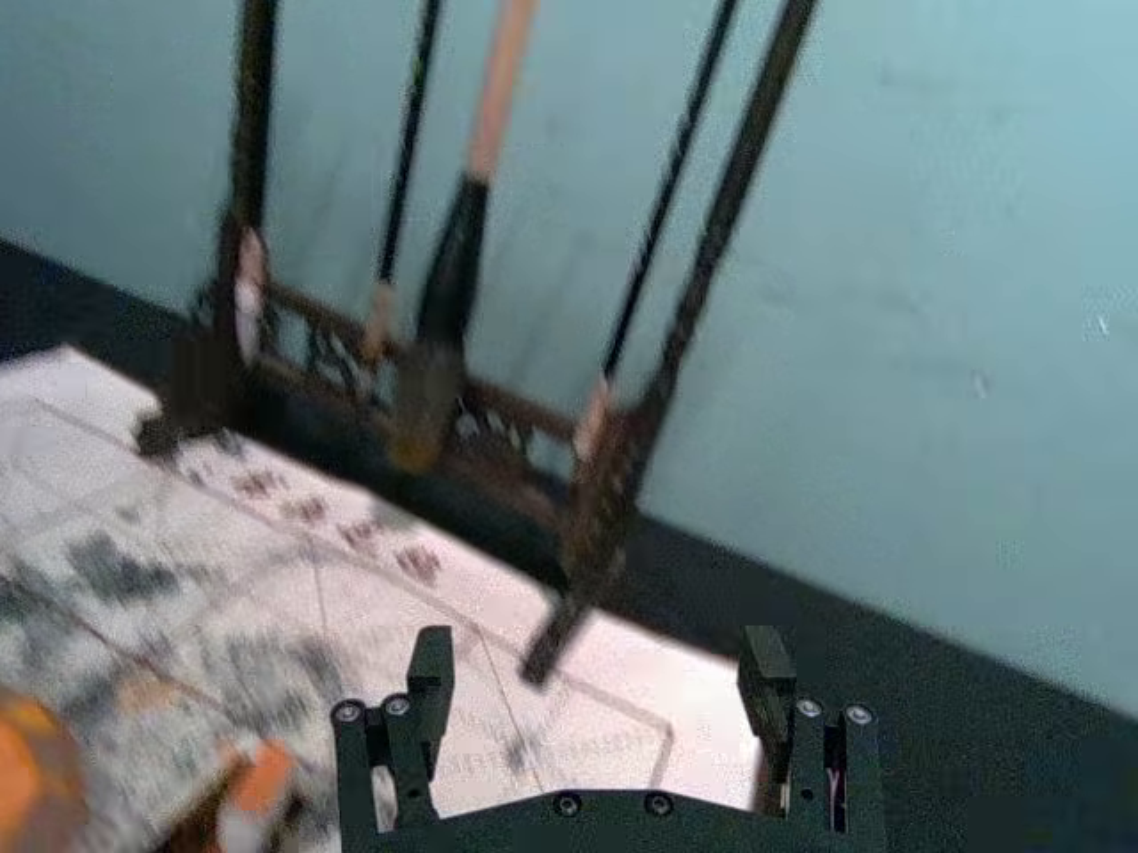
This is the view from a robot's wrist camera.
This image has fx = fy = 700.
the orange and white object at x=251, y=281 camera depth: 36.6 centimeters.
